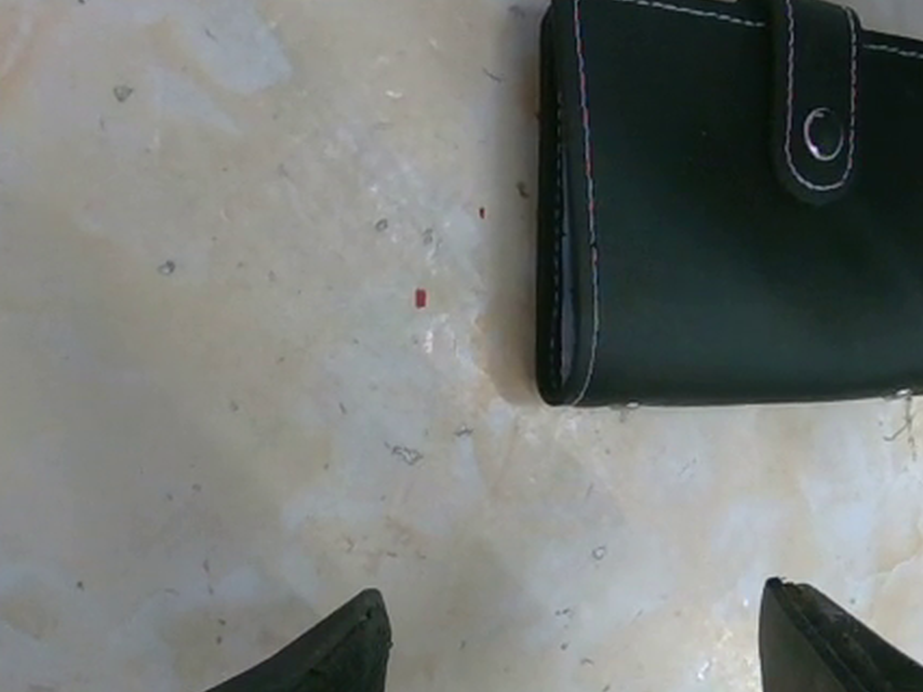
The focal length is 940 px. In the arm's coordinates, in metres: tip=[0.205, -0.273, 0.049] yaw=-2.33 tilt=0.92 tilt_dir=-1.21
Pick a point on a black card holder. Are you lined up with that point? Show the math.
Black card holder: pixel (759, 135)
Where the gripper would land, going straight down: (494, 575)
Error right in the picture ~ 0.044 m
Error up in the picture ~ 0.084 m
Picture right, in the arm's axes = (cos(yaw), sin(yaw)) = (cos(-2.33), sin(-2.33)) = (-0.688, -0.725)
Picture up, in the arm's axes = (-sin(yaw), cos(yaw)) = (0.725, -0.688)
Move = error right * picture right + error up * picture up = 0.044 * (-0.688, -0.725) + 0.084 * (0.725, -0.688) = (0.031, -0.090) m
Target = tip + move = (0.205, -0.273) + (0.031, -0.090) = (0.236, -0.363) m
Distance to move = sqrt(0.031**2 + (-0.090)**2) = 0.095 m
Lined up (within 0.02 m)? 0.095 >= 0.02, so no
